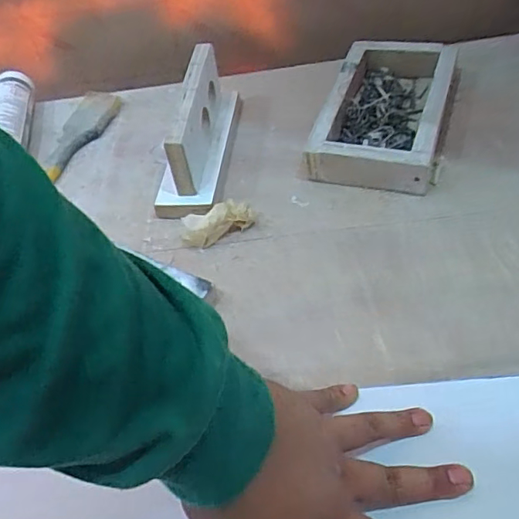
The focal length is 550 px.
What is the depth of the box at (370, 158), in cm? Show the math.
Edge pixels: (380, 41), (380, 190)
Physical size ≈ 15.9 cm
Size in pixels = 190 - 41 = 149 px
Depth = focal length × physical size / size in pixels = 550 × 15.9 / 149 = 58.7 cm
